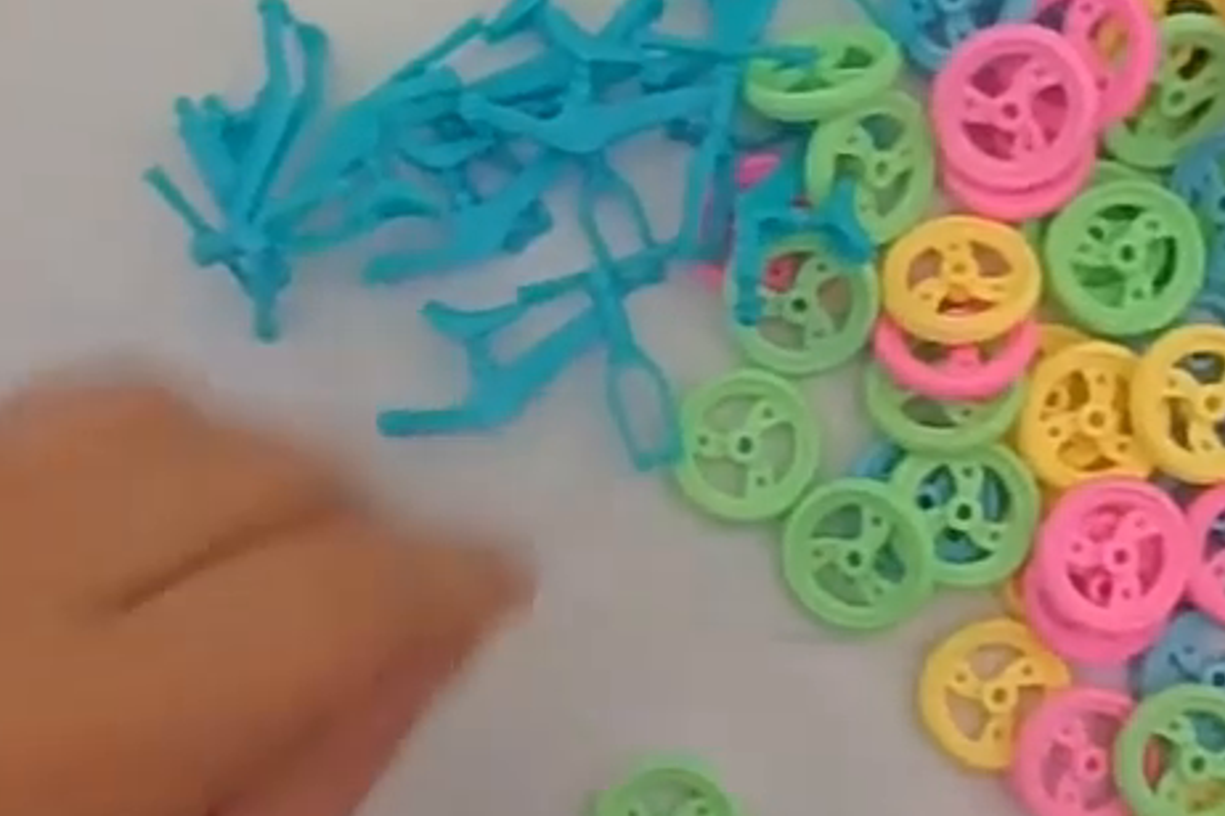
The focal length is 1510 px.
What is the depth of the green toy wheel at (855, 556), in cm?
29.0
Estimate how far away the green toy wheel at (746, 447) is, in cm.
29.4
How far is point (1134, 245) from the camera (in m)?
0.287
